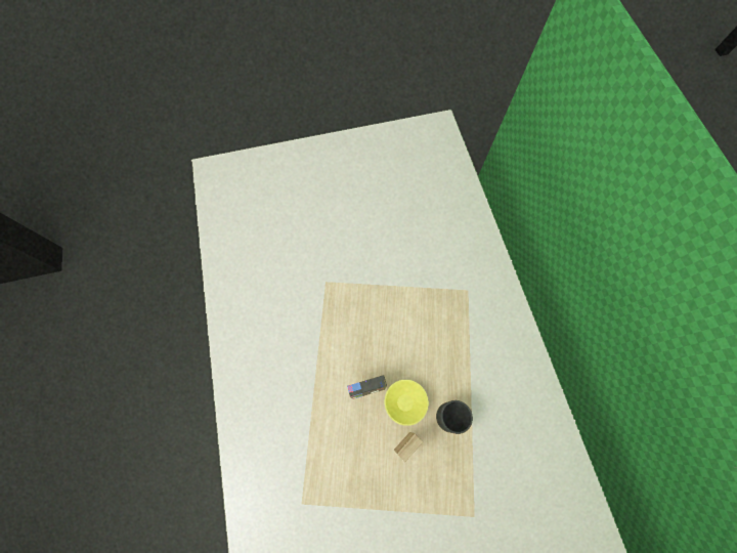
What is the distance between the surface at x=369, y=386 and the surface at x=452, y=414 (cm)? 20 centimetres
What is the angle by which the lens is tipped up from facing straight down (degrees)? 20°
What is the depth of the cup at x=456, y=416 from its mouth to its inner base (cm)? 6 centimetres
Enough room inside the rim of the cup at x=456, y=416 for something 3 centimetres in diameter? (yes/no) yes
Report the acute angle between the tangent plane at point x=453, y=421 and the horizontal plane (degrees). 0°
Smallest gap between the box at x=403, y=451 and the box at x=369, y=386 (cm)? 9 centimetres
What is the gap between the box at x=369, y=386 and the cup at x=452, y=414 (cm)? 11 centimetres
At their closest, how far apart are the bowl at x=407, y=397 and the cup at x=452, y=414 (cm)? 2 centimetres
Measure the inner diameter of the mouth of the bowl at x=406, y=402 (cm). 8 centimetres
